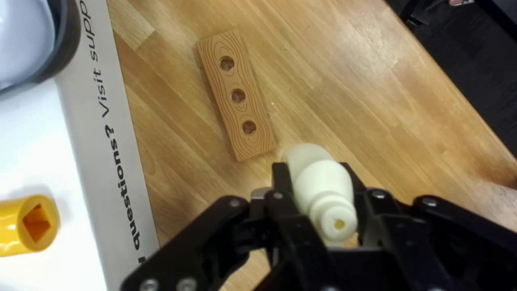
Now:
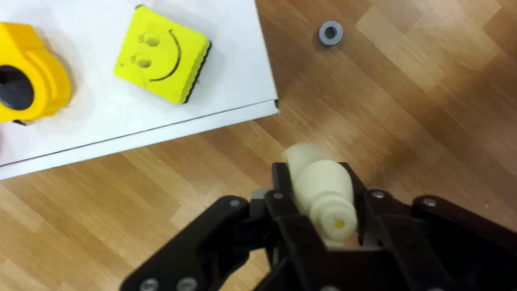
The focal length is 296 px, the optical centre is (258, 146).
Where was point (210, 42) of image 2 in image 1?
out of view
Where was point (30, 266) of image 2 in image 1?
out of view
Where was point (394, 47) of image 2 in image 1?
hidden
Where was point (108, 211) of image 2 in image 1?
out of view
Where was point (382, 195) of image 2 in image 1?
on the gripper
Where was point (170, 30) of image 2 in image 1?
out of view
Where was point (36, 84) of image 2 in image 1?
out of view
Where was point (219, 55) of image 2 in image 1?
out of view
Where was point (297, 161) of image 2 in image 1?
moved
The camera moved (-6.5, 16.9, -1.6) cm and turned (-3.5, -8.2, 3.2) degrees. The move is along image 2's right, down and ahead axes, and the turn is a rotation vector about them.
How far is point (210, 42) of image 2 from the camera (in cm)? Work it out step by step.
In image 1: out of view, so can't triangulate
Depth ≈ 20.8 cm
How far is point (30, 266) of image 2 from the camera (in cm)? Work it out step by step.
In image 1: out of view, so can't triangulate
Depth ≈ 37.5 cm
